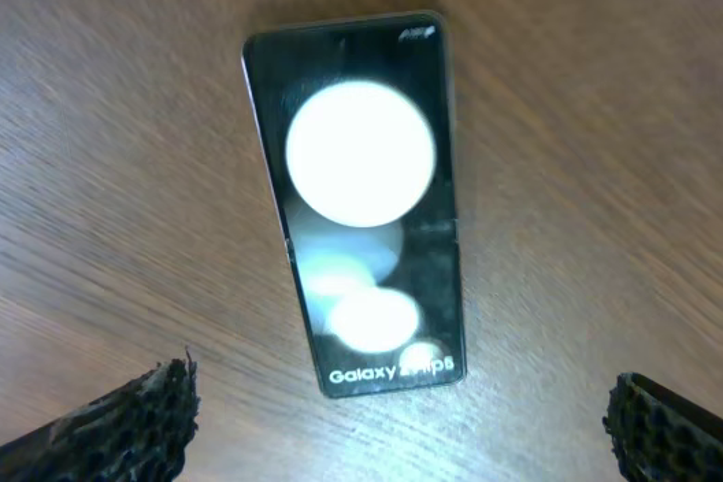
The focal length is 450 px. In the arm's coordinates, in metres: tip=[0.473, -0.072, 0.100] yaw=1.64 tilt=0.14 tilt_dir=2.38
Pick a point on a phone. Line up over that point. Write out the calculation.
Phone: pixel (348, 78)
Where the gripper would land: (385, 231)
Error right in the picture ~ -0.014 m
Error up in the picture ~ 0.062 m
Picture right, in the arm's axes = (cos(yaw), sin(yaw)) = (cos(1.64), sin(1.64)) = (-0.069, 0.998)
Picture up, in the arm's axes = (-sin(yaw), cos(yaw)) = (-0.998, -0.069)
Move = error right * picture right + error up * picture up = -0.014 * (-0.069, 0.998) + 0.062 * (-0.998, -0.069) = (-0.061, -0.018) m
New position = tip + move = (0.473, -0.072) + (-0.061, -0.018) = (0.412, -0.090) m
Length of the move = sqrt((-0.061)**2 + (-0.018)**2) = 0.064 m
Already lined up (within 0.02 m)? 0.064 >= 0.02, so no
